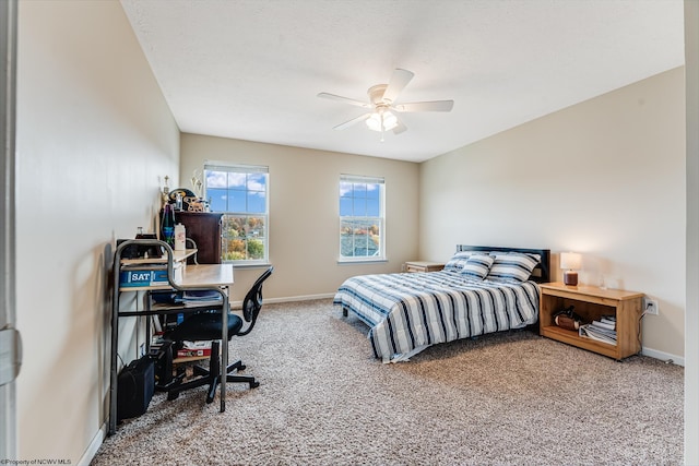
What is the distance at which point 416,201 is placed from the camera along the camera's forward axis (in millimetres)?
5910

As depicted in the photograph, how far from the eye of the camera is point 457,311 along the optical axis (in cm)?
290

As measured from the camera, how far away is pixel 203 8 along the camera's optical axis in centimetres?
191

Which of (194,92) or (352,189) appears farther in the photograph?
(352,189)

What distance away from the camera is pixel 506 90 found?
9.71 ft

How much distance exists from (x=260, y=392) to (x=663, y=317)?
3.48 meters

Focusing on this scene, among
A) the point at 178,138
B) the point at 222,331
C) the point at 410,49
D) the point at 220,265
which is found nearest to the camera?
the point at 222,331

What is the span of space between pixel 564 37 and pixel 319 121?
250cm

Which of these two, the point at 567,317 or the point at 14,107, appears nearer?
the point at 14,107

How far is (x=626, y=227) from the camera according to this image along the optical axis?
2908 mm

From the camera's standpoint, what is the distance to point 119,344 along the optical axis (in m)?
1.94

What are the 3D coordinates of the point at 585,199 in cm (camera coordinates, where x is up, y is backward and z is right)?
(37, -325, 257)

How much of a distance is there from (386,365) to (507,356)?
1145 mm

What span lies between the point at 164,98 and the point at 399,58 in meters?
2.44

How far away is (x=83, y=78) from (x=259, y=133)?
9.61 feet

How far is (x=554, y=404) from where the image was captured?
6.51ft

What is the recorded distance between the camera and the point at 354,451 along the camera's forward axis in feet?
5.16

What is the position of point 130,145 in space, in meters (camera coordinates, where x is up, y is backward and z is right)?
(0.60, -2.04, -1.49)

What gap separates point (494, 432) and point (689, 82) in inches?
71.6

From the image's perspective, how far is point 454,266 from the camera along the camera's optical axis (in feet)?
14.3

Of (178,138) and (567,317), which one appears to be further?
(178,138)

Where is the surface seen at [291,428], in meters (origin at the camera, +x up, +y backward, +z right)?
(-1.15, -1.76, -0.34)

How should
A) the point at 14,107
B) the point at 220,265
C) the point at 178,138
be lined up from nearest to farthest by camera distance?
the point at 14,107 < the point at 220,265 < the point at 178,138
